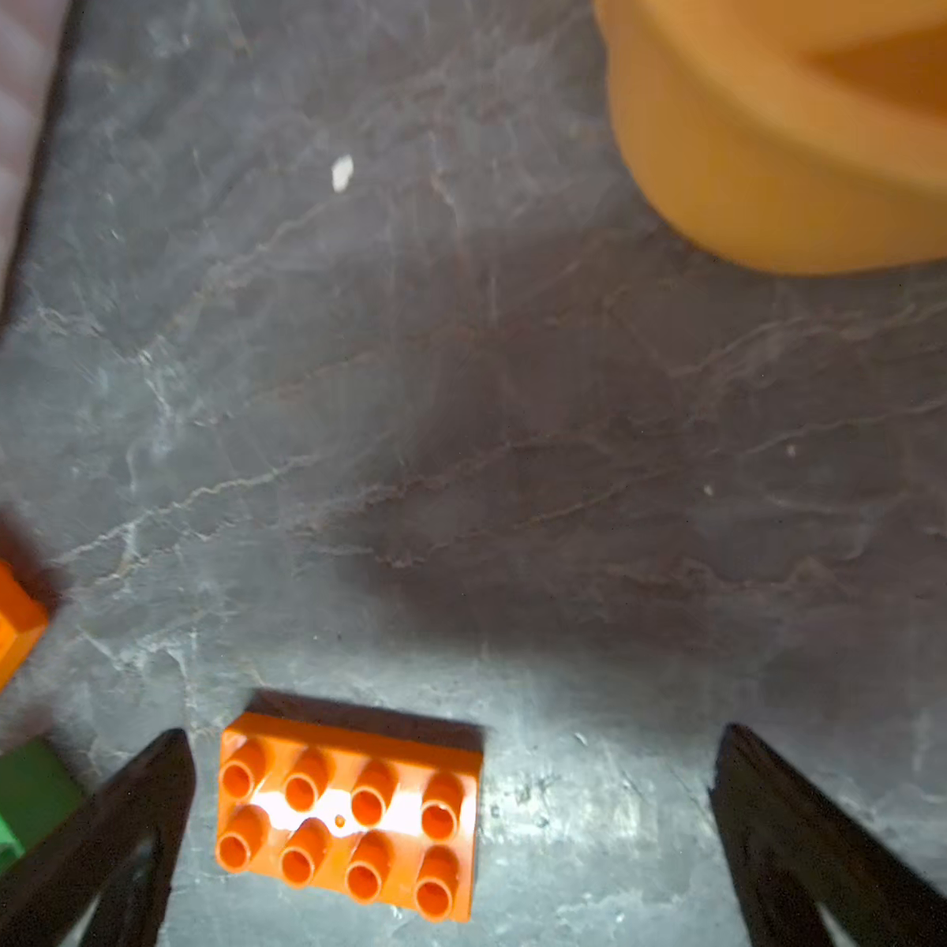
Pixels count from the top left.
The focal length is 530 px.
**Question:** Identify whichever of the studs-up brick near 347,810 and the yellow container lies farther from the camera. Return JSON.
**Answer:** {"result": "studs-up brick"}

**Question:** So how long's the studs-up brick near 347,810? I need it in meters. Return JSON.
**Answer:** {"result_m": 0.061}

**Question:** What's the depth to the green brick near 5,806? I need it in meters. Return JSON.
**Answer:** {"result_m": 0.135}

